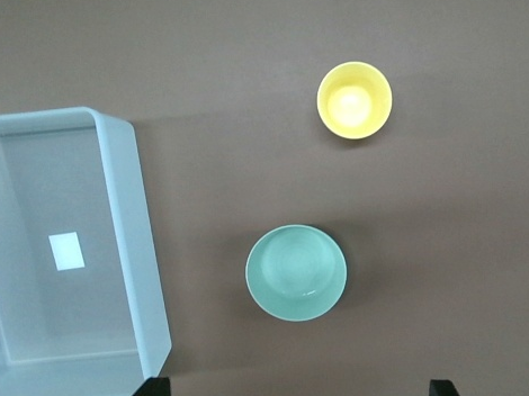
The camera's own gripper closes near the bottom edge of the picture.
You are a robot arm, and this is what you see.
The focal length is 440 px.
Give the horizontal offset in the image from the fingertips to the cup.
0.040 m to the right

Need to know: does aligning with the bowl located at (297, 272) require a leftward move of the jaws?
yes

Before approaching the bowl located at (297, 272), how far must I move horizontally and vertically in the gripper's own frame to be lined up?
0.032 m to the left, 0.038 m down

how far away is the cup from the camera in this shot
about 0.524 m

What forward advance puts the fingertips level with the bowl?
about 0.398 m

